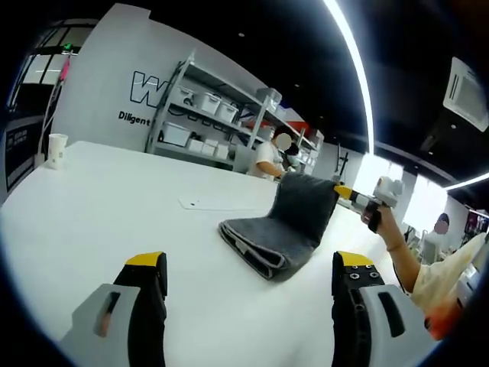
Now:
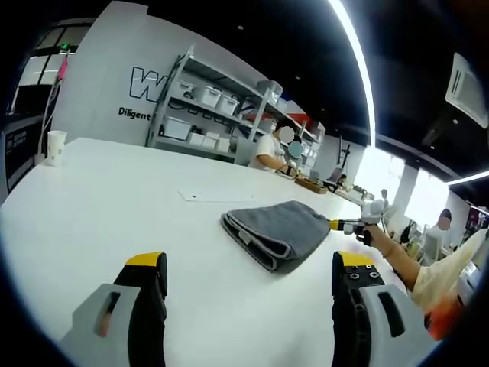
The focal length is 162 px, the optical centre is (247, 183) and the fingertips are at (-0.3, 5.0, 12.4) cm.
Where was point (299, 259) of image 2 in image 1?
[294, 269]
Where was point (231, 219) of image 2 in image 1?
[228, 229]
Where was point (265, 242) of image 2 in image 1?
[260, 252]
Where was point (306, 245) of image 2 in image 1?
[301, 255]
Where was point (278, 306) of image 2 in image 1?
[274, 312]
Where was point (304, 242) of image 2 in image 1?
[298, 252]
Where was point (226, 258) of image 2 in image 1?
[223, 266]
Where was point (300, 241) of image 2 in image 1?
[295, 251]
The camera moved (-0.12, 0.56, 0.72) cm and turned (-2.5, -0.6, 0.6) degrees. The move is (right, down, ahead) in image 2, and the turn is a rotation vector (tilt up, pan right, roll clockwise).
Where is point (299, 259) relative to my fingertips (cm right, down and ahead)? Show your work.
Same point in image 1: (294, 269)
Lens distortion: too large to triangulate
Depth by eye ≈ 27.4 cm
Right of the camera ≈ 10.0 cm
Down from the camera ≈ 14.5 cm
From the fingertips = (right, down, depth) − fingertips = (10.0, 14.5, 27.4) − (-0.3, 5.0, 12.4) = (10.3, 9.5, 15.0) cm
Would closing now pinch that exact spot? no
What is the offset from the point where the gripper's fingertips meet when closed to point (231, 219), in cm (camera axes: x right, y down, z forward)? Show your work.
Same point in image 1: (228, 229)
Lens distortion: small
Without the rotation = (228, 229) rotated by (2.5, 0.6, -0.6) degrees = (230, 222)
Parallax in y = 222 − 219 = 3 px, too small to triangulate
Depth by eye ≈ 29.3 cm
Right of the camera ≈ -2.9 cm
Down from the camera ≈ 6.7 cm
From the fingertips = (right, down, depth) − fingertips = (-2.9, 6.7, 29.3) − (-0.3, 5.0, 12.4) = (-2.6, 1.7, 16.9) cm
Would closing now pinch that exact spot? no
